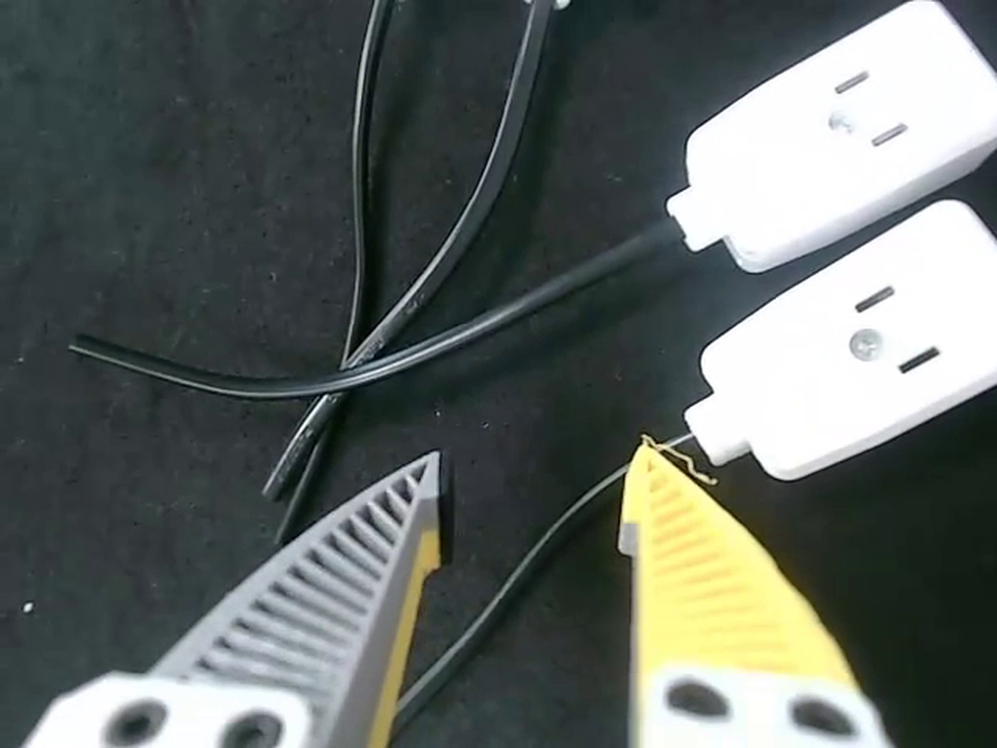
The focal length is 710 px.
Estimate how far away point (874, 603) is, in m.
0.131
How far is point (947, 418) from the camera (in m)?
0.133
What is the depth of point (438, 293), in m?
0.164
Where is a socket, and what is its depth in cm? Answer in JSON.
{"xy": [849, 366], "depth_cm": 12.0}
